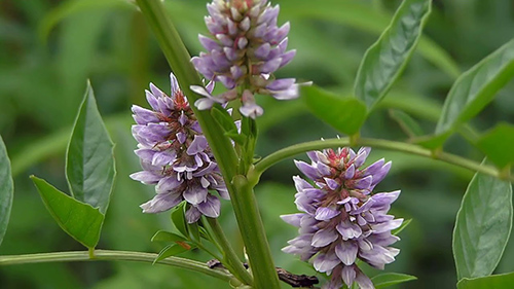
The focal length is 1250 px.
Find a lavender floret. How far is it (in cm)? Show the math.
Position in the image: (176, 156)
Opposite edges: (150, 83), (197, 219)
Apparent span = sqrt((197 - 150)**2 + (219 - 83)**2) = 144 px
True span ~ 4.8 cm
Depth = focal length * true span / apparent span = 1250 * 4.8 / 144 = 41.7 cm
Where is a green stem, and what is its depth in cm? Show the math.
Position in the image: (375, 144)
Opposite edges: (262, 158), (513, 177)
Apparent span = sqrt((513 - 262)**2 + (177 - 158)**2) = 252 px
True span ~ 7.5 cm
Depth = focal length * true span / apparent span = 1250 * 7.5 / 252 = 37.2 cm
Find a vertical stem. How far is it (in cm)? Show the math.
Position in the image: (255, 236)
Opposite edges: (239, 175), (268, 287)
Apparent span = sqrt((268 - 239)**2 + (287 - 175)**2) = 116 px
True span ~ 3.8 cm
Depth = focal length * true span / apparent span = 1250 * 3.8 / 116 = 40.9 cm
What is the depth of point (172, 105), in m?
0.416
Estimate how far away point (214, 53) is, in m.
0.380
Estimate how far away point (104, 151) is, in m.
0.468
